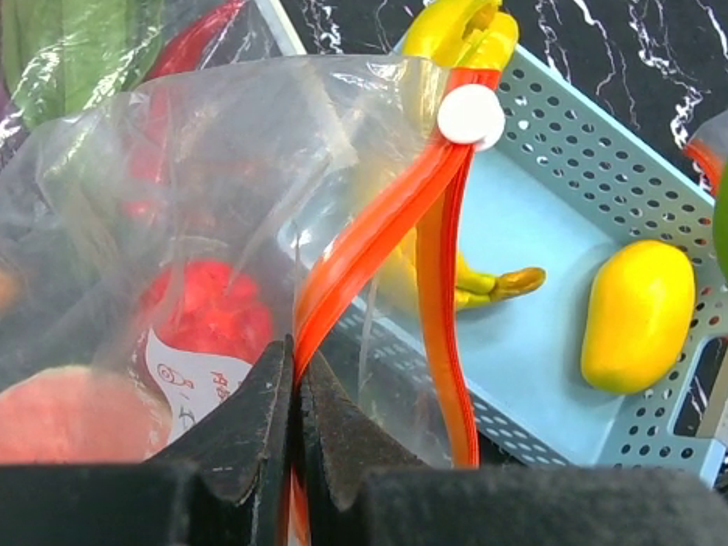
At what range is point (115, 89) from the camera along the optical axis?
0.329 m

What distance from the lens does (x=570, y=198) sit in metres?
0.477

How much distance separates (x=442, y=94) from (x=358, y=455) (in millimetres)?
101

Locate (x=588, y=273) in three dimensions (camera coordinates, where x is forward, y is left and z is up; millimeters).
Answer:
(477, -168, 0)

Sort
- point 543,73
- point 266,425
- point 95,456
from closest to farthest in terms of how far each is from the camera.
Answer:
point 266,425 < point 95,456 < point 543,73

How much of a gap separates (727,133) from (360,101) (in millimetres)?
432

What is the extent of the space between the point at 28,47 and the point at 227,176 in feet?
0.694

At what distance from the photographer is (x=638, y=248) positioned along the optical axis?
0.449m

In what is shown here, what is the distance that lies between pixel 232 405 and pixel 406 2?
453 millimetres

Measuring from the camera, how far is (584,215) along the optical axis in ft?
1.596

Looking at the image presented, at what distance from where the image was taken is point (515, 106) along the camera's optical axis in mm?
424

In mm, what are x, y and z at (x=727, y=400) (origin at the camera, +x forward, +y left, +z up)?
(387, -218, -77)

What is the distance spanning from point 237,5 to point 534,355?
1.004ft

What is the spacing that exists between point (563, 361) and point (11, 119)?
0.385 m

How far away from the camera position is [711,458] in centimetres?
37.1

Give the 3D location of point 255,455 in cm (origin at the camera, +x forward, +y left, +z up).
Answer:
(8.0, 1.4, -2.4)

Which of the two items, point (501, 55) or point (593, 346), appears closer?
point (501, 55)

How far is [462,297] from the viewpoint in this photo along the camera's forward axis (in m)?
0.388

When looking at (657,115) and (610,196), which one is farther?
(657,115)

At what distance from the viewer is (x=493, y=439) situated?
402mm

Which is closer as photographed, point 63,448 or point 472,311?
point 63,448

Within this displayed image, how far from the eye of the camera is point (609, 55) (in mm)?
545

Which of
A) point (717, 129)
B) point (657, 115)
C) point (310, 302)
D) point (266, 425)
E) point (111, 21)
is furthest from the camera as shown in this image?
point (657, 115)
